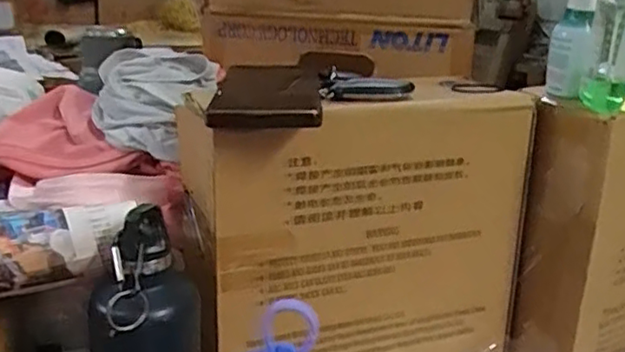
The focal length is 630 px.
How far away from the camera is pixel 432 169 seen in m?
0.516

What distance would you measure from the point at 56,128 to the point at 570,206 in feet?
1.612

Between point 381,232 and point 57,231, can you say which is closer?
point 57,231

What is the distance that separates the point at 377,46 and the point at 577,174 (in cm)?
29.9

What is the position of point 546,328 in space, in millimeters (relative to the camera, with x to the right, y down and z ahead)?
(215, 141, 581)

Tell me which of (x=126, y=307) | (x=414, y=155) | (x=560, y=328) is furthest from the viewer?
(x=560, y=328)

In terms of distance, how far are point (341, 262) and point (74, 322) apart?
27.3 cm

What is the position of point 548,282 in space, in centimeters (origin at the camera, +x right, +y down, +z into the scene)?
(21.5, 9.7, 57.5)

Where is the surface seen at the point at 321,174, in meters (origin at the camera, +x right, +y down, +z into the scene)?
(0.007, -0.001, 0.483)

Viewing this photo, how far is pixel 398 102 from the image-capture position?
0.499m

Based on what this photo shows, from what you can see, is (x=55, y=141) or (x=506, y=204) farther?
(x=55, y=141)

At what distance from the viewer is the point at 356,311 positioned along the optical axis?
0.536 m

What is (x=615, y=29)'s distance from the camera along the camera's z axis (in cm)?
50.7

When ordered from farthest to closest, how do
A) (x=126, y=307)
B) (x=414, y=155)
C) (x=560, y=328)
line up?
(x=560, y=328) → (x=414, y=155) → (x=126, y=307)

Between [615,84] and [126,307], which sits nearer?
[126,307]

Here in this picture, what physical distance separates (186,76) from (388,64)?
0.862 ft

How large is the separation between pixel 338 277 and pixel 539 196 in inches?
7.91

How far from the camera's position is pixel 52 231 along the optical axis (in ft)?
1.381

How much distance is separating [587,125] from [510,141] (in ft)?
0.202

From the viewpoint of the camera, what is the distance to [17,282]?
42.2 centimetres

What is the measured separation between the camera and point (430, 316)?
566 millimetres

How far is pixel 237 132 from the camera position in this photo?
0.439 meters

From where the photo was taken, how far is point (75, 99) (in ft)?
2.099
